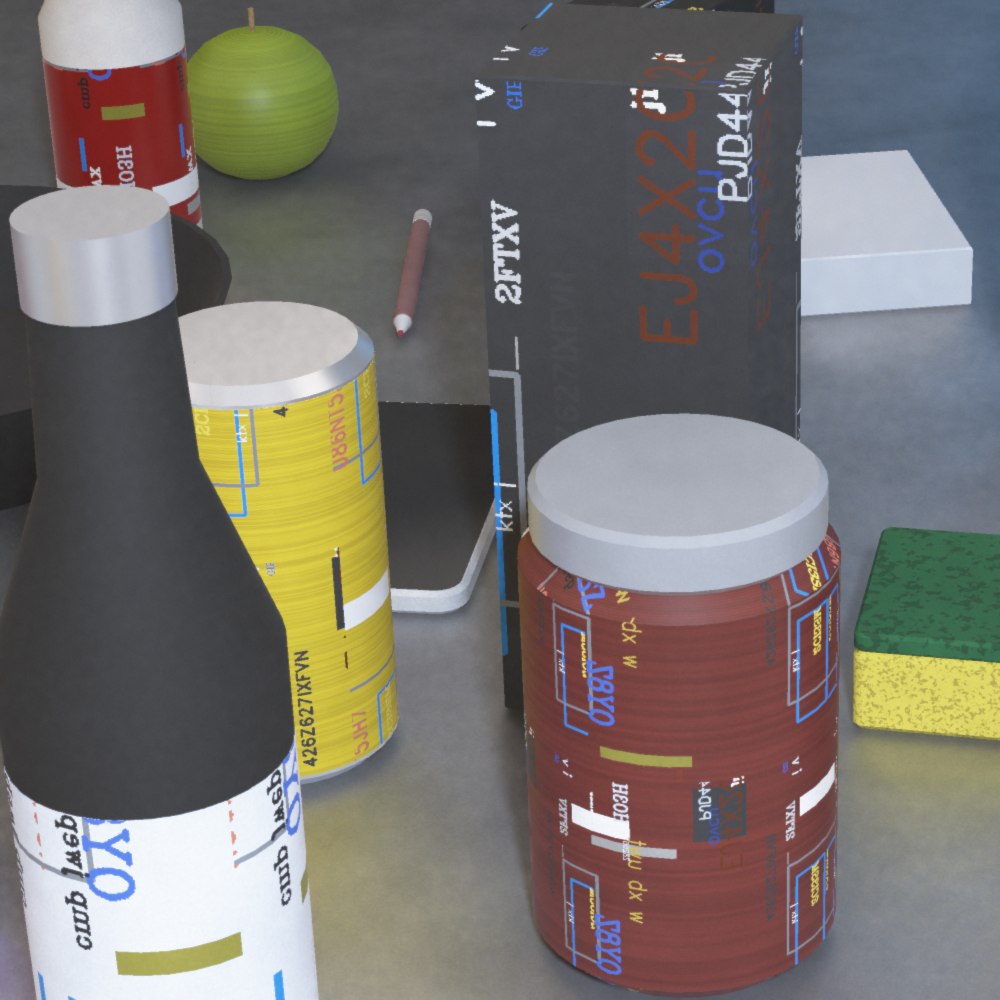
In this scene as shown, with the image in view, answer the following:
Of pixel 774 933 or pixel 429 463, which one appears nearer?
pixel 774 933

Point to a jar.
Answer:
[681,702]

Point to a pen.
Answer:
(412, 271)

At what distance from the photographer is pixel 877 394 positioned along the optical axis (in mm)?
995

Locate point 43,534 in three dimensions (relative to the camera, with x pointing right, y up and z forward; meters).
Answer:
(-0.089, -0.007, 0.540)

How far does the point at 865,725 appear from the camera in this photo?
2.578 ft

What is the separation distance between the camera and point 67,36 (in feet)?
3.562

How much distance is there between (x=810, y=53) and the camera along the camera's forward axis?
4.468ft

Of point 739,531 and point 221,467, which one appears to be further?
point 221,467

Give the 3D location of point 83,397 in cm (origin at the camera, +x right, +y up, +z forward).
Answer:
(-7.9, 1.9, 52.4)

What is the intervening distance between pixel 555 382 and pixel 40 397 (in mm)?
248

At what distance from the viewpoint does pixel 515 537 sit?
780 millimetres

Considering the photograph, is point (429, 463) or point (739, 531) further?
point (429, 463)

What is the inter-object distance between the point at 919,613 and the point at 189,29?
30.29 inches

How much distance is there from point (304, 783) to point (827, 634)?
18.7 cm

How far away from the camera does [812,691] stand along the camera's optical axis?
0.650 meters

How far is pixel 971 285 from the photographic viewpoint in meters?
1.062

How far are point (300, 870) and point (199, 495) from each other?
8.9 centimetres

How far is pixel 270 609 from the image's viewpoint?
560 millimetres
